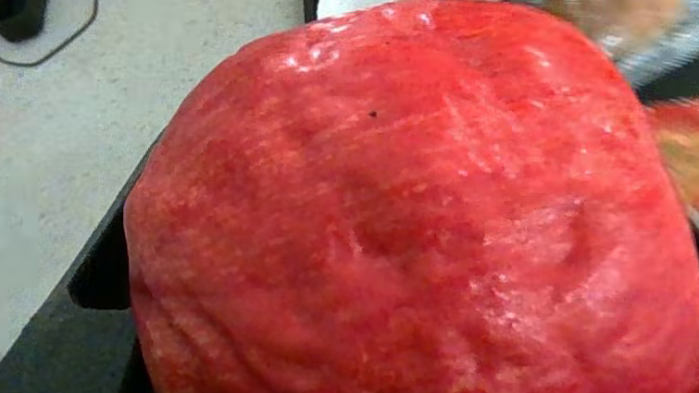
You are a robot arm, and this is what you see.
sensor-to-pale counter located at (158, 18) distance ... 0.405 m
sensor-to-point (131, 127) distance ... 0.368 m
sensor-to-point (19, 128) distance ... 0.392 m
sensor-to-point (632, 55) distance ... 0.281 m
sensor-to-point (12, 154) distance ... 0.383 m
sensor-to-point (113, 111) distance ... 0.378 m
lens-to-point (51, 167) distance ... 0.370 m
